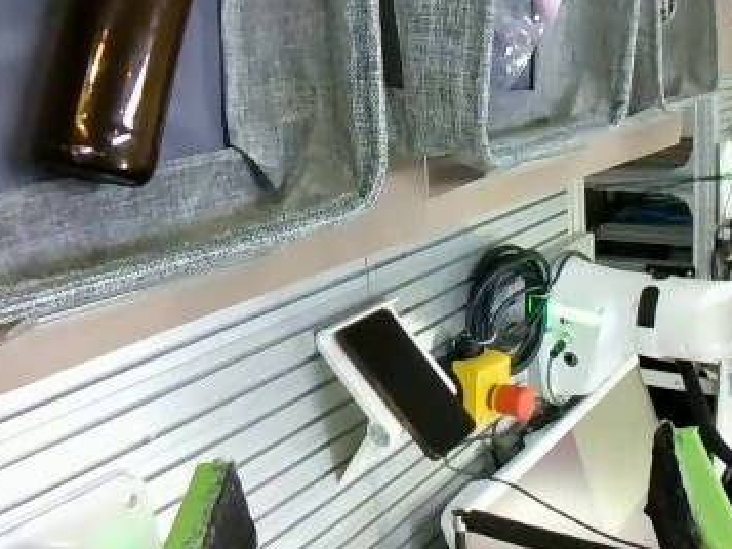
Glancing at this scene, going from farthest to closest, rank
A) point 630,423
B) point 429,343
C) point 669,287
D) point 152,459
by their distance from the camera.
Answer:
point 630,423 > point 669,287 > point 429,343 > point 152,459

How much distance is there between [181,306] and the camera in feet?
1.255

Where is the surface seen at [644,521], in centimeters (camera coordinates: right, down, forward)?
(48.5, 43.7, 119.5)

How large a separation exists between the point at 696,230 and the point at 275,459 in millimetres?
1525

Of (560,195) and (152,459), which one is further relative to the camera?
(560,195)

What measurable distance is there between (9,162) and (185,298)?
0.124 meters

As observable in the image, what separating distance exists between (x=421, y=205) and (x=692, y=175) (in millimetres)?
1503

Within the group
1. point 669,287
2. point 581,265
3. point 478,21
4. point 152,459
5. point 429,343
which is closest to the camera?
point 478,21

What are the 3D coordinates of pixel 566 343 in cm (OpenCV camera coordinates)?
(27.0, 9.3, 97.6)

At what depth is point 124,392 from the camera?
1.690 ft

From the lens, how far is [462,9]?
1.305ft

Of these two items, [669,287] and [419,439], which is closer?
[419,439]

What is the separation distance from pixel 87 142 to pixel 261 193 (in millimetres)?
129

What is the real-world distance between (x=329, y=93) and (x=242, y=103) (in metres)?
0.046

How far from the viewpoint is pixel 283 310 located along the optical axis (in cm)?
64.0

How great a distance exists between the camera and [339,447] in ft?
2.323

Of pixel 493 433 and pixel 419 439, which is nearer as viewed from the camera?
pixel 419 439

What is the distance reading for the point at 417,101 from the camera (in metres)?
0.435

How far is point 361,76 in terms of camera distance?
0.368 metres

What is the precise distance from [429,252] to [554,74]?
245 millimetres

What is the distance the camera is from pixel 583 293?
38.18 inches

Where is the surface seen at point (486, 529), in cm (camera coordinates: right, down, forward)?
(11.6, 25.0, 69.3)

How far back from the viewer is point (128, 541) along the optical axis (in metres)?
0.517
